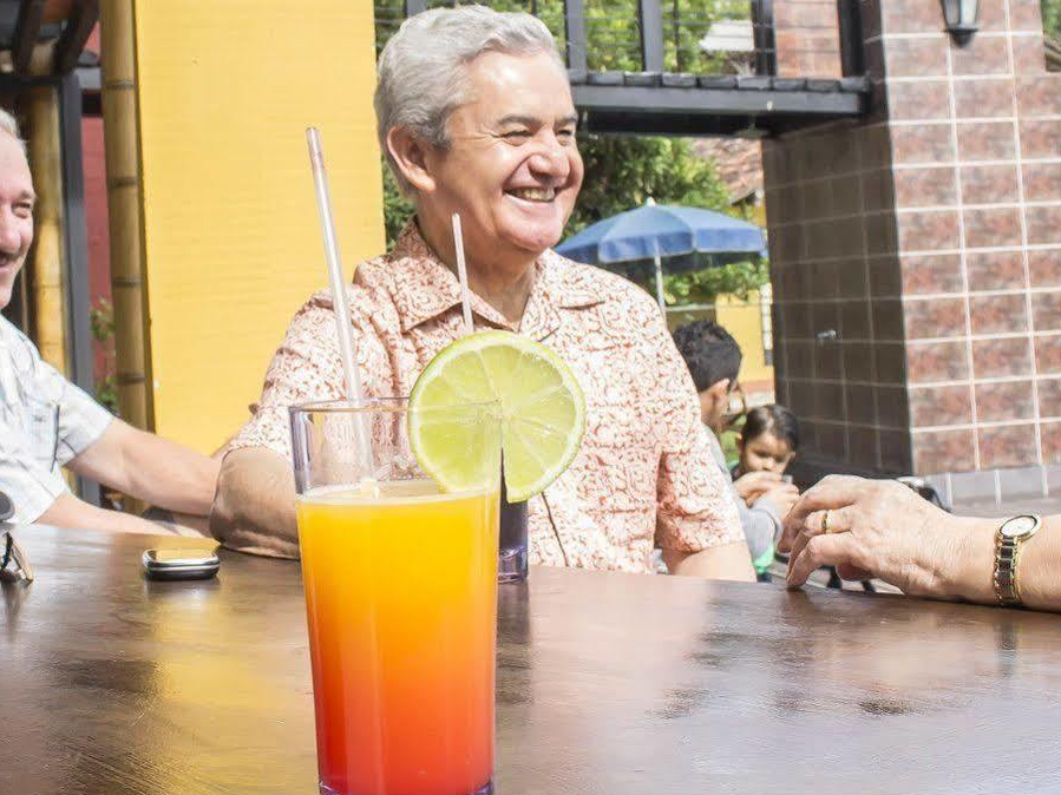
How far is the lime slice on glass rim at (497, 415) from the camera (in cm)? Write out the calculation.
Edge pixels: (408, 415), (586, 415)
Physical size ≈ 10.3 cm
Apparent size = 586 - 408 = 178 px
Focal length ≈ 1770 px
Distance = focal length · physical size / apparent size = 1770 · 10.3 / 178 = 102.4 cm
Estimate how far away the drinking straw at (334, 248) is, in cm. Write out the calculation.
Edge pixels: (313, 128), (357, 404)
Physical size ≈ 14.9 cm
Apparent size = √((357 - 313)² + (404 - 128)²) = 279 px
Distance = focal length · physical size / apparent size = 1770 · 14.9 / 279 = 94.5 cm
